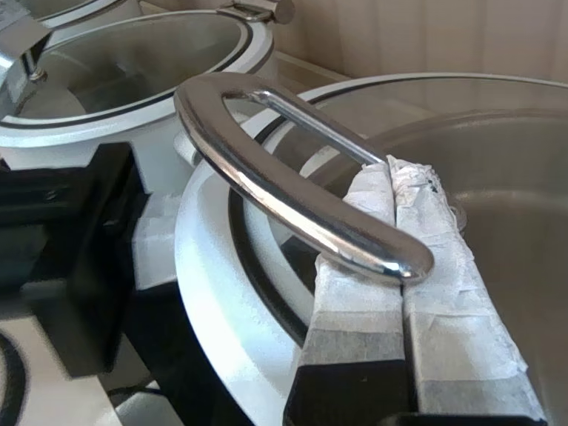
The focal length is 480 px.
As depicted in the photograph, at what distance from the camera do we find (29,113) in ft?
1.684

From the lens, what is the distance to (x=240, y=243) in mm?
159

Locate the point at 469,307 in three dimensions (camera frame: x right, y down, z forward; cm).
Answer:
(3.3, 1.7, 8.0)

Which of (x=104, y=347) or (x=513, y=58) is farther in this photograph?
(x=513, y=58)

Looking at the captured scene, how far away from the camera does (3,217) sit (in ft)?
0.654

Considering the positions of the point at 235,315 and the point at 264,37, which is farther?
the point at 264,37

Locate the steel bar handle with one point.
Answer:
[276,184]

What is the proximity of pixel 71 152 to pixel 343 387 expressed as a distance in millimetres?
443

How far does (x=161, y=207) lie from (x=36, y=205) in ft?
0.152

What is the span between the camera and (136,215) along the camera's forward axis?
0.220m

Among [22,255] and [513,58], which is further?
[513,58]

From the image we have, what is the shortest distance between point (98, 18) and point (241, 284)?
30.71 inches

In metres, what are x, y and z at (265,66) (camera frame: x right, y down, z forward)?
(-0.018, -0.156, 0.511)

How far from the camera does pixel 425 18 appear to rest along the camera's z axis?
479 mm

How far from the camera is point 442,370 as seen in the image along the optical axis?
2.83 inches

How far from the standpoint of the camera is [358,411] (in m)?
0.069

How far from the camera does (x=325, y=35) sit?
0.630 meters

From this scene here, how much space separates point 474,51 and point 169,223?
369mm
